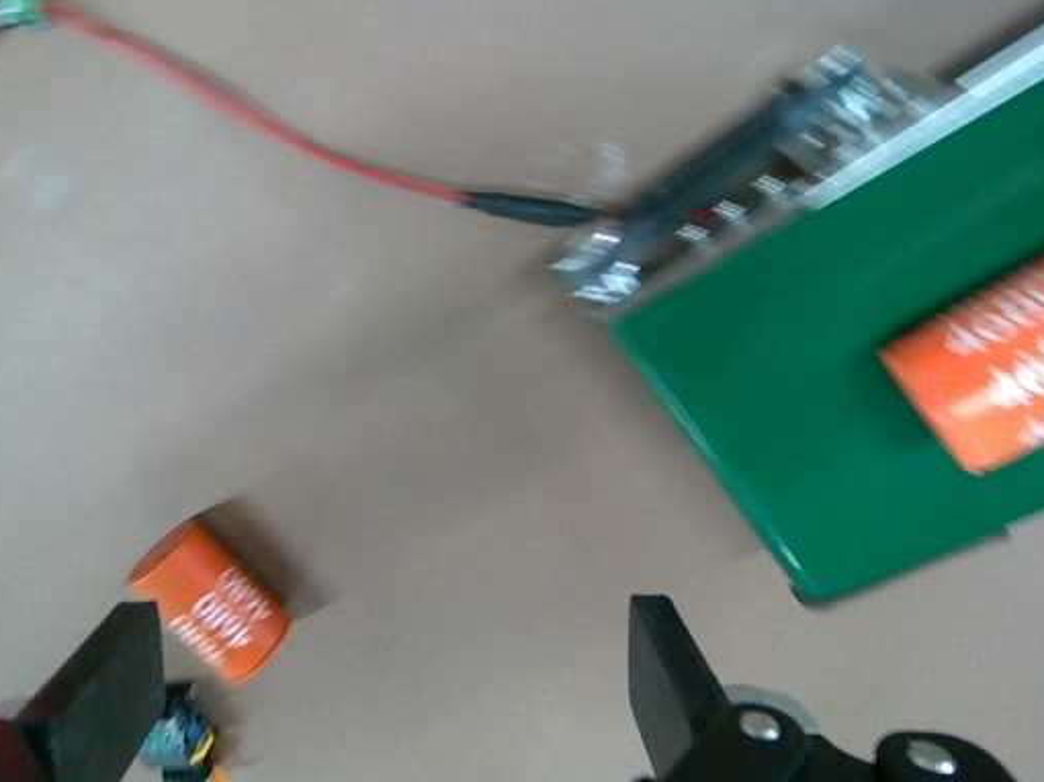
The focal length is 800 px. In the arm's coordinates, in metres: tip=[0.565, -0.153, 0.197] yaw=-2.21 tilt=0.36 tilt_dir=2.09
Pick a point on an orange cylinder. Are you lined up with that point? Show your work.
Orange cylinder: at (209, 598)
Where the gripper would land: (496, 268)
Gap right in the image: about -0.142 m
Gap up in the image: about -0.173 m
Image right, in the arm's axes = (cos(yaw), sin(yaw)) = (cos(-2.21), sin(-2.21)) = (-0.597, -0.803)
Image up, in the arm's axes = (-sin(yaw), cos(yaw)) = (0.803, -0.597)
Move = gap right * image right + gap up * image up = -0.142 * (-0.597, -0.803) + (-0.173) * (0.803, -0.597) = (-0.054, 0.217) m
New position = tip + move = (0.565, -0.153) + (-0.054, 0.217) = (0.511, 0.064) m
Distance to move = sqrt((-0.054)^2 + 0.217^2) = 0.224 m
Lined up (within 0.02 m)? 0.224 >= 0.02, so no
